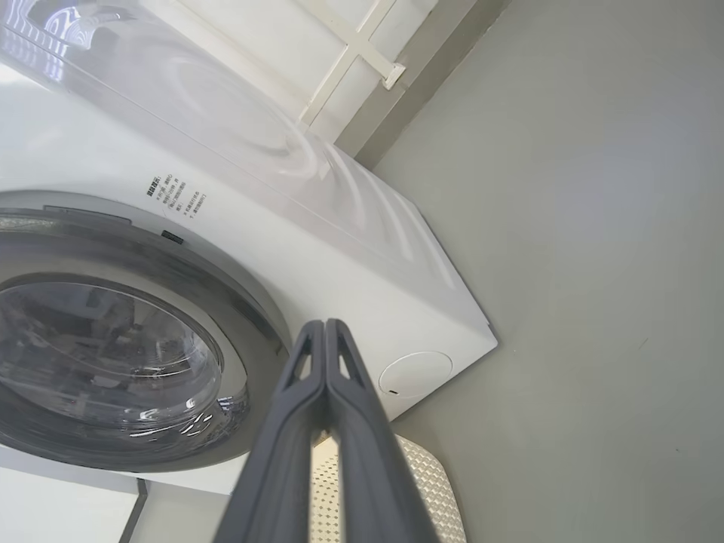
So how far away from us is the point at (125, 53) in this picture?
333 mm
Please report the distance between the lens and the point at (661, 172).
485 mm
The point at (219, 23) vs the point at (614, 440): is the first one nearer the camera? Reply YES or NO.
NO
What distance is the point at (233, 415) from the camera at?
455 mm
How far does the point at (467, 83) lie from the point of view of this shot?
920 mm
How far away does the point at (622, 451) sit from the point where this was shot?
389 mm
